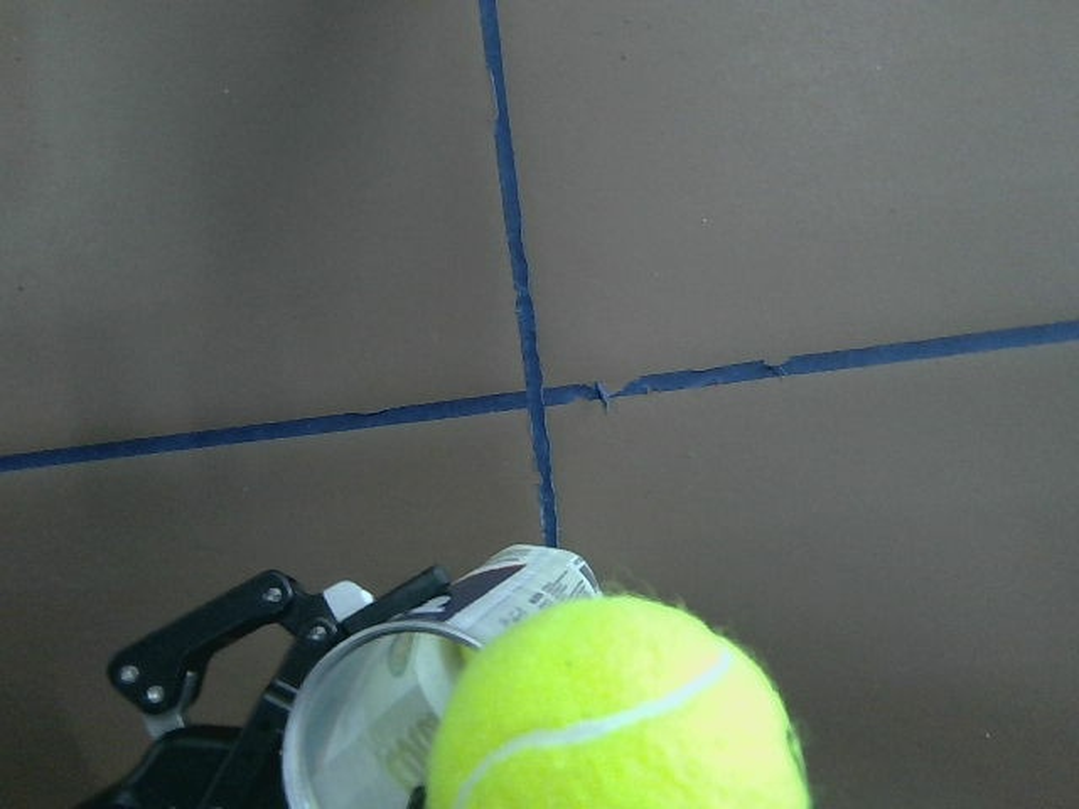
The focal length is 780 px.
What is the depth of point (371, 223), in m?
0.459
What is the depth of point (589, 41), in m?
0.445
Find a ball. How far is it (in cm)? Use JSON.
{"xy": [612, 703], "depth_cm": 14.9}
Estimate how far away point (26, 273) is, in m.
0.495
